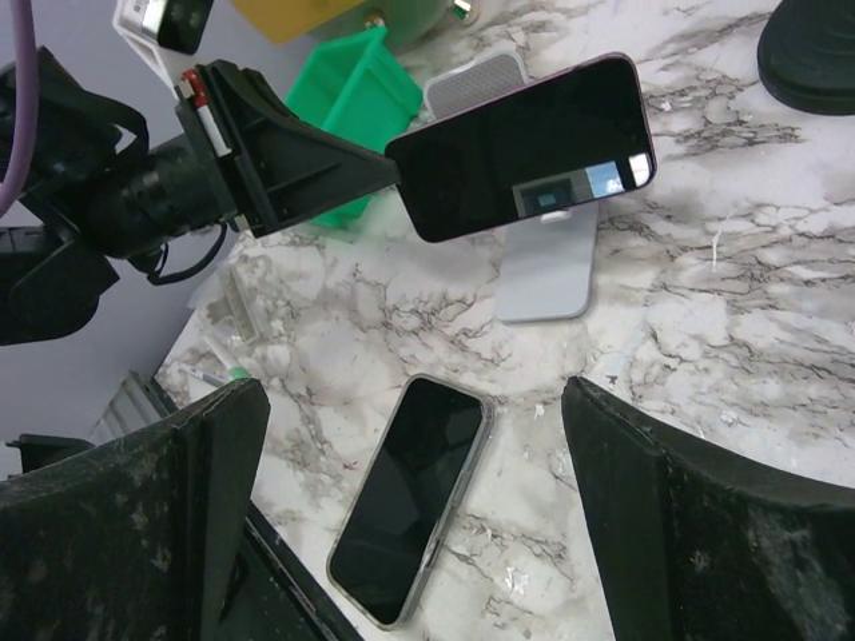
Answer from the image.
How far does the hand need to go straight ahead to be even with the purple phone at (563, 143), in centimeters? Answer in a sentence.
The along-axis distance from the fingertips to the purple phone at (563, 143) works out to 17.0 centimeters.
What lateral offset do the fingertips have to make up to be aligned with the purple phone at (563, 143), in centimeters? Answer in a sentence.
Measured sideways from the fingers, the position of the purple phone at (563, 143) is 7.6 centimeters to the right.
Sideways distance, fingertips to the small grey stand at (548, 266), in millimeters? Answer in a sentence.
The horizontal offset in the image from the tool tip to the small grey stand at (548, 266) is 84 millimeters to the right.
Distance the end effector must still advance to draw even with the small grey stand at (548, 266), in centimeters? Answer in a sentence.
For the fingertips to be even with the small grey stand at (548, 266), the arm must advance 17.0 centimeters.
